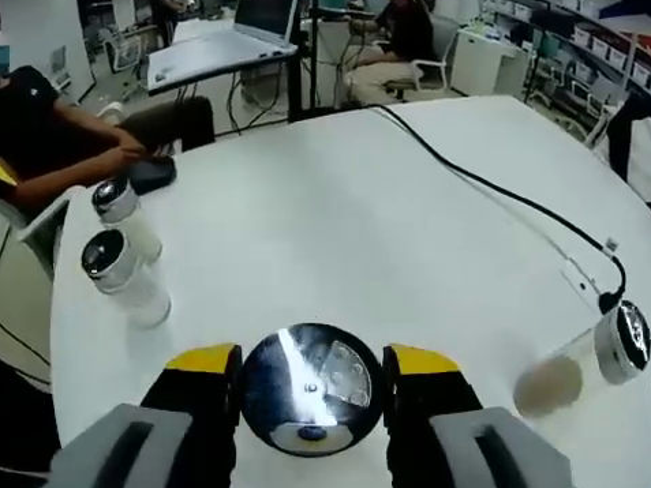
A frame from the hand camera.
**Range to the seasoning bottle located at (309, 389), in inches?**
3.4

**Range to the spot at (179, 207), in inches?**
12.7

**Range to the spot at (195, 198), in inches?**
13.2

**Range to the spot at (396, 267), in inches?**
11.1

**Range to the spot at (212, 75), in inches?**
14.9

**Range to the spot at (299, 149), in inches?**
16.2

